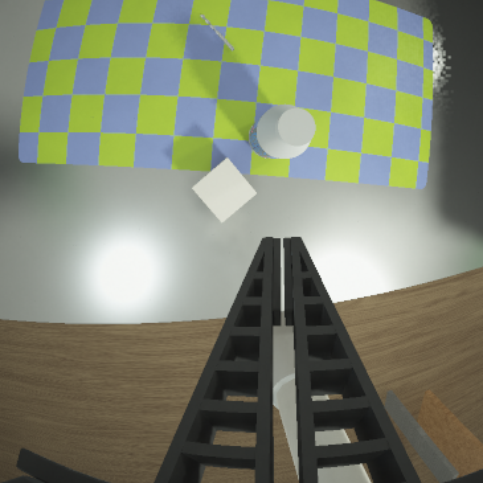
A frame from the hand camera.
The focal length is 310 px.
Input: Does the ray from the fingers go within 3.9 centimetres of the bottle at x=287, y=131?
Output: yes
Input: Does the ray from the fingers go within 3.7 centimetres of the drill bit at x=219, y=33?
Output: no
Input: Does the ray from the fingers go within 4.3 centimetres of the surface at x=225, y=41?
Output: no
